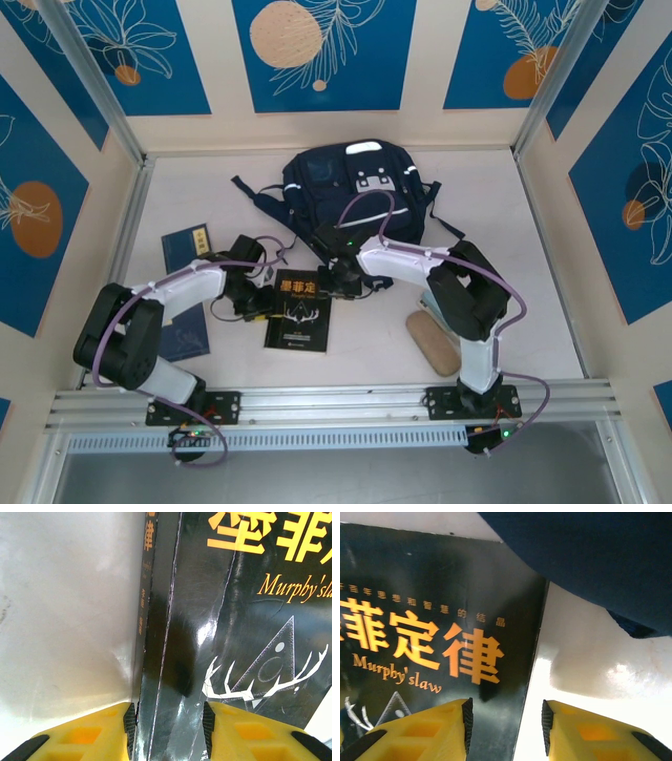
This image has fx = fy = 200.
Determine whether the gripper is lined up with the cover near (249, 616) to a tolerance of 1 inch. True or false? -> False.
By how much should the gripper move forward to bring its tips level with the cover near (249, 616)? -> 0.4 inches.
